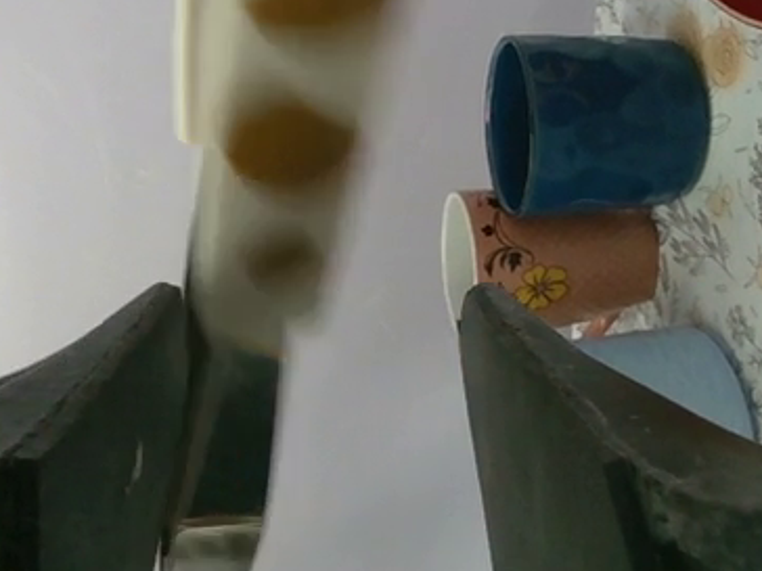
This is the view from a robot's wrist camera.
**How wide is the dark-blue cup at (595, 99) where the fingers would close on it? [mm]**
Close to 80 millimeters.

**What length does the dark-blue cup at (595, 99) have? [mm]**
That's around 113 millimeters.

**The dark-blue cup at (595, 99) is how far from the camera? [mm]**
Roughly 410 millimeters from the viewpoint.

